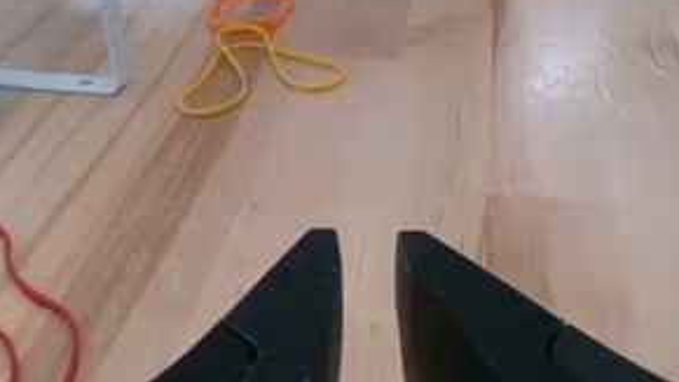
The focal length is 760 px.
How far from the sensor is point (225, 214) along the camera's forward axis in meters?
0.287

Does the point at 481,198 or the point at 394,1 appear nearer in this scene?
the point at 481,198

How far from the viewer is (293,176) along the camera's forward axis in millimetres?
304

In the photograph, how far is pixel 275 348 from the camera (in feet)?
0.234

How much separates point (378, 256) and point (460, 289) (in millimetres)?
182

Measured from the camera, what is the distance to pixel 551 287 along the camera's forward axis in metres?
0.255

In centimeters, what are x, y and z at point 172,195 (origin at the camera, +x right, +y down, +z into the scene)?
(-6.6, 0.2, 29.5)

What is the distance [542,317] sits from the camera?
7.8 cm

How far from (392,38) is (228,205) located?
0.510ft

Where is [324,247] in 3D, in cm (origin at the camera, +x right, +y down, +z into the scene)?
(-0.2, 0.7, 10.1)

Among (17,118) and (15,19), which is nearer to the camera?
(17,118)

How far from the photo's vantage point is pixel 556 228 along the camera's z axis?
0.277m

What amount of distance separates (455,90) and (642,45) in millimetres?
107

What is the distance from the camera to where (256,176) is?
0.305 m

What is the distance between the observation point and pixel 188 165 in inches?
12.31

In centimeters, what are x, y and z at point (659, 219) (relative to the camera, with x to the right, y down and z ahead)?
(11.5, 1.0, 28.2)

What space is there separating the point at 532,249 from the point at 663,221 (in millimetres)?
52

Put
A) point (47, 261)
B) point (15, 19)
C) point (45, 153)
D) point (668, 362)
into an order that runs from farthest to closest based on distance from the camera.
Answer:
point (15, 19)
point (45, 153)
point (47, 261)
point (668, 362)

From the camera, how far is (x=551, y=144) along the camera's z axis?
31.9cm

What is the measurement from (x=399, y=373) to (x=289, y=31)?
0.233 m

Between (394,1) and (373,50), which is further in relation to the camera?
(394,1)

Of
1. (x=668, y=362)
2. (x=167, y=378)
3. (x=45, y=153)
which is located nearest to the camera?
(x=167, y=378)

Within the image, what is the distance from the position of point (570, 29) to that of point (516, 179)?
140mm
